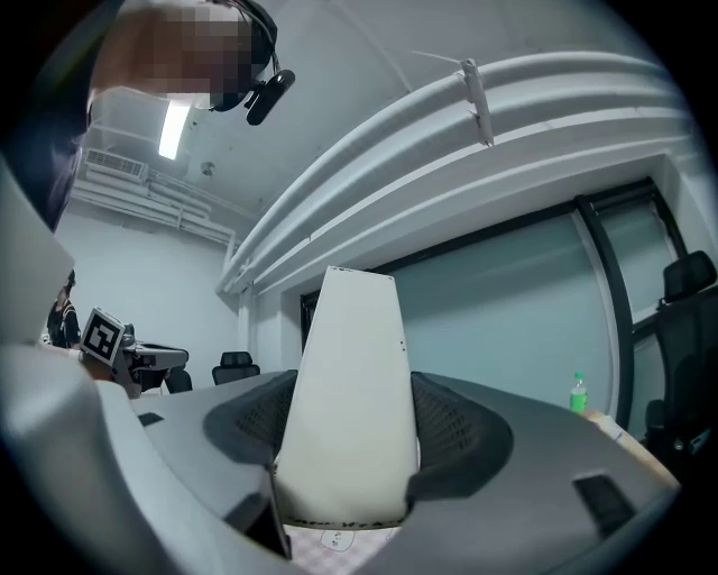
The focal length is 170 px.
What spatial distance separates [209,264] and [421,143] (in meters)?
2.700

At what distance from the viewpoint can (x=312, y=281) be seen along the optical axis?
151.2 cm

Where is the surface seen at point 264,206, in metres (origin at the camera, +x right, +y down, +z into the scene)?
(-1.398, -1.241, 2.171)

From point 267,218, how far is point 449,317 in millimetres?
1342

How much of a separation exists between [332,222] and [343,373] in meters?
1.178

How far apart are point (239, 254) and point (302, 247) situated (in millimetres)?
558

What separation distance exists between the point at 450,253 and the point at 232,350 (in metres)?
2.698

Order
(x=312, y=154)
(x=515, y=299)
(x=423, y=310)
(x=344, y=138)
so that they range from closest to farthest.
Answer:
(x=344, y=138) → (x=515, y=299) → (x=423, y=310) → (x=312, y=154)

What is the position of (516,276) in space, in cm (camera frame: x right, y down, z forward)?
(96.2, -8.0, 81.1)

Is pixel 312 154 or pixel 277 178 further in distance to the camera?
pixel 277 178

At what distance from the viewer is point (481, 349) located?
880 millimetres

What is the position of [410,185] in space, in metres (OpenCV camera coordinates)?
(0.290, -0.588, 0.848)

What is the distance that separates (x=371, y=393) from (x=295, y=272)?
65.74 inches

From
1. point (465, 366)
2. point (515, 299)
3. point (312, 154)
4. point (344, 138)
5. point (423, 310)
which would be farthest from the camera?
point (312, 154)

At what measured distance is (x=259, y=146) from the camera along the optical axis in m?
1.371

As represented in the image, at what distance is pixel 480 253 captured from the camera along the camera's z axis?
96.6 centimetres

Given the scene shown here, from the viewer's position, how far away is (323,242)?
1.283m

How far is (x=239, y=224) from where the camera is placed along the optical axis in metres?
2.140

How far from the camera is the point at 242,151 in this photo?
4.450 ft

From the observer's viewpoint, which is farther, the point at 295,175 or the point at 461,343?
the point at 295,175

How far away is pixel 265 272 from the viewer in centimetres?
172.6

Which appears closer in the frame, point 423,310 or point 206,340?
point 423,310

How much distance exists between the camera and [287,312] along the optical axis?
1.727 m
